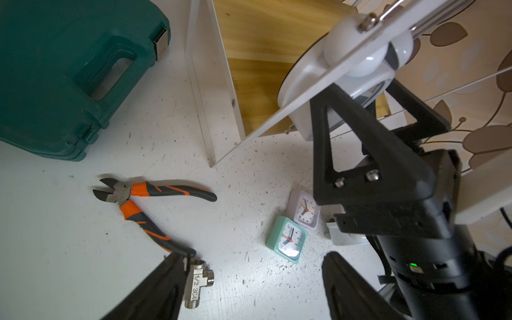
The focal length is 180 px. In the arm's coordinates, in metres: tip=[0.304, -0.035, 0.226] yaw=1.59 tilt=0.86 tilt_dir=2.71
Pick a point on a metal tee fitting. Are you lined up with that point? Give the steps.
Metal tee fitting: pixel (200, 278)
Where the gripper would land if lowered straight down: (194, 230)
Error right in the image ≈ 0.010 m
Error up in the image ≈ -0.058 m
Image right, in the arm's axes = (cos(yaw), sin(yaw)) = (cos(1.59), sin(1.59)) = (-0.019, 1.000)
Image up, in the arm's axes = (-sin(yaw), cos(yaw)) = (-1.000, -0.019)
Move = error right * image right + error up * image up = 0.010 * (-0.019, 1.000) + (-0.058) * (-1.000, -0.019) = (0.058, 0.011) m
Target = tip + move = (0.304, -0.035) + (0.058, 0.011) = (0.362, -0.024) m
Length of the move = sqrt(0.058^2 + 0.011^2) = 0.059 m
Lined up (within 0.02 m)? 0.059 >= 0.02, so no
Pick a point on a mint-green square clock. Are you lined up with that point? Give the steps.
Mint-green square clock: pixel (287, 238)
Where the gripper would land if lowered straight down: (194, 230)
Error right in the image ≈ 0.156 m
Error up in the image ≈ -0.017 m
Image right, in the arm's axes = (cos(yaw), sin(yaw)) = (cos(1.59), sin(1.59)) = (-0.019, 1.000)
Image up, in the arm's axes = (-sin(yaw), cos(yaw)) = (-1.000, -0.019)
Move = error right * image right + error up * image up = 0.156 * (-0.019, 1.000) + (-0.017) * (-1.000, -0.019) = (0.014, 0.156) m
Target = tip + move = (0.304, -0.035) + (0.014, 0.156) = (0.318, 0.121) m
Length of the move = sqrt(0.014^2 + 0.156^2) = 0.157 m
Lined up (within 0.02 m)? 0.157 >= 0.02, so no
